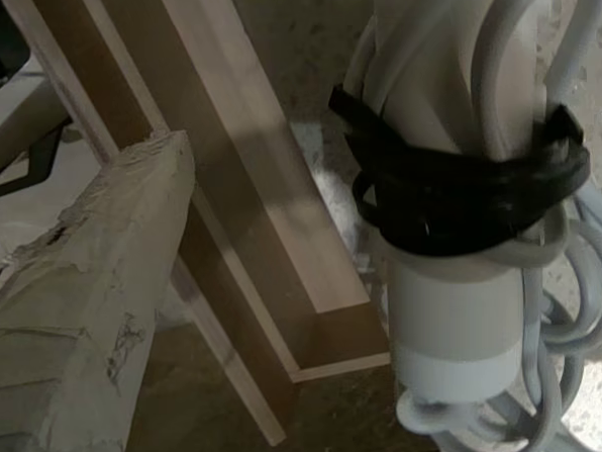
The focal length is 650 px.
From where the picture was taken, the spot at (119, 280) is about 9 cm away.
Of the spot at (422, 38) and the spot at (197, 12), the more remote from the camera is the spot at (197, 12).
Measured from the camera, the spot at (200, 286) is 72 cm away.
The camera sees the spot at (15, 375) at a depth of 8 cm.
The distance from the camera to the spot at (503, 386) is 16 cm.
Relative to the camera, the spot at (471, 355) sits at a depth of 15 cm.
